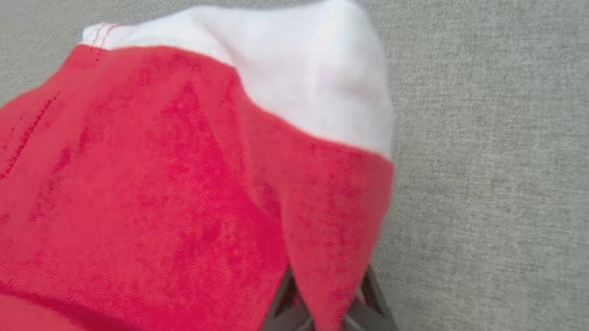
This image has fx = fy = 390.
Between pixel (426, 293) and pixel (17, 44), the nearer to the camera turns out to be pixel (426, 293).
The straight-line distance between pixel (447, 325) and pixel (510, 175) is 5.2 centimetres.
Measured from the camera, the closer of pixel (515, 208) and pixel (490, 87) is pixel (515, 208).
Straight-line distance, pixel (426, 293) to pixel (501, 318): 2.1 centimetres.
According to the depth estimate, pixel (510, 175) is 11.8 centimetres from the camera.
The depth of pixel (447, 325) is 10.3 centimetres.
